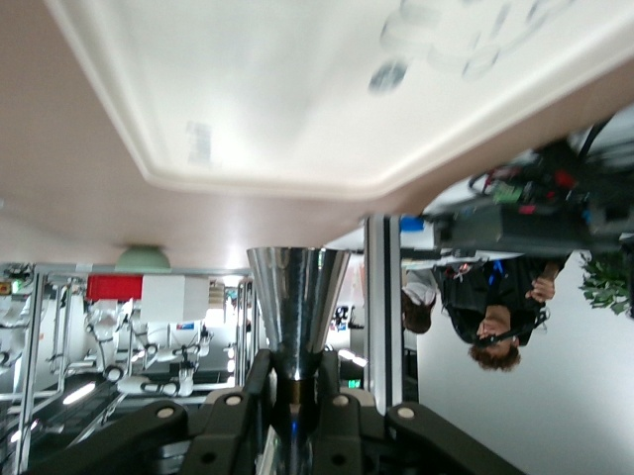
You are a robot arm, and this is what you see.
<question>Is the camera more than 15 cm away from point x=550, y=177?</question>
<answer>Yep</answer>
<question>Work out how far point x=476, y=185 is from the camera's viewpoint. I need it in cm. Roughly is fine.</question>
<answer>About 39 cm</answer>
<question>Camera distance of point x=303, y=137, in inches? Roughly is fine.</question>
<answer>About 11 in</answer>
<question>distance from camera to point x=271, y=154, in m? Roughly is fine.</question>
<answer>About 0.31 m</answer>
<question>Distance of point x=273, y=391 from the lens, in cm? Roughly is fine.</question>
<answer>About 14 cm</answer>
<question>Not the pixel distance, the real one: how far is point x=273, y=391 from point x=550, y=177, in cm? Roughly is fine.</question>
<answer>About 32 cm</answer>
